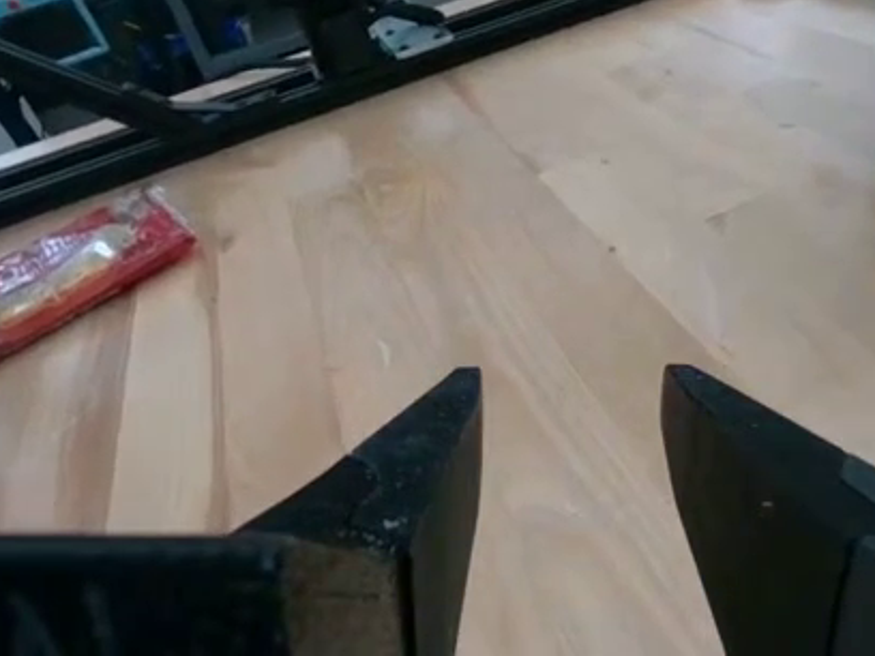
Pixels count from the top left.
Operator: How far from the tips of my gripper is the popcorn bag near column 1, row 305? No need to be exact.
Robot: Approx. 401 millimetres
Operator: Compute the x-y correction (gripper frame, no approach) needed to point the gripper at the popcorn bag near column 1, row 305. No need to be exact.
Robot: Left: 292 millimetres and down: 97 millimetres
